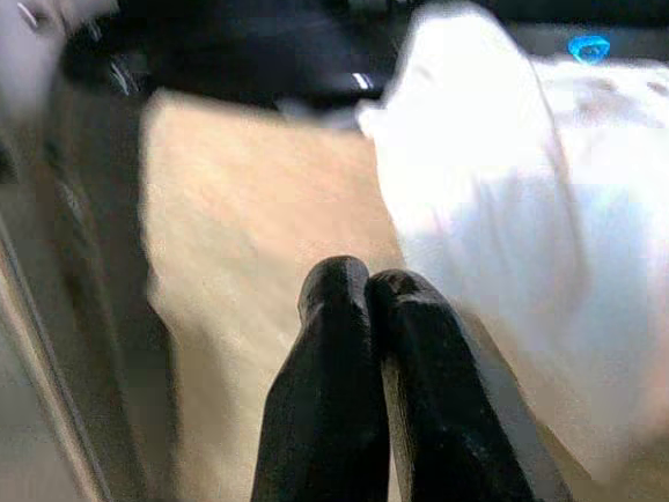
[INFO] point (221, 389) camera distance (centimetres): 23.7
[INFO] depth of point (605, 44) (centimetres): 46.5
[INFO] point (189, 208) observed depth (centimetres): 20.3
